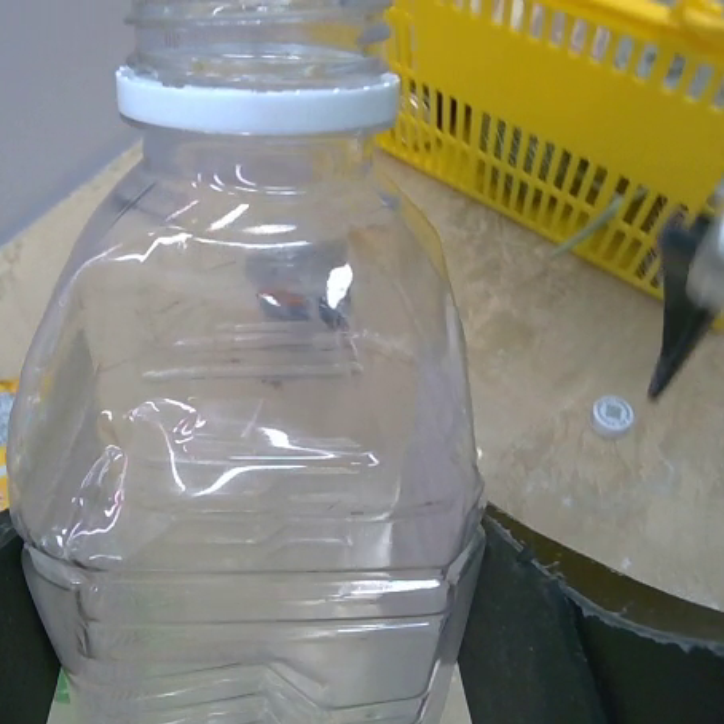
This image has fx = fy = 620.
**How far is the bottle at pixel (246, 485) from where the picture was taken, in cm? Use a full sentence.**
The bottle at pixel (246, 485) appears at a camera distance of 9.0 cm.

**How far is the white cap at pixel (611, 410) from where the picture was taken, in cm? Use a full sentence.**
The white cap at pixel (611, 410) appears at a camera distance of 47.0 cm.

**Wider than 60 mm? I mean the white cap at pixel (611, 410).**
No

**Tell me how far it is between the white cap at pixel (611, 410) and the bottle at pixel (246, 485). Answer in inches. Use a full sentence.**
The bottle at pixel (246, 485) lies at a distance from the white cap at pixel (611, 410) of about 17.8 in.

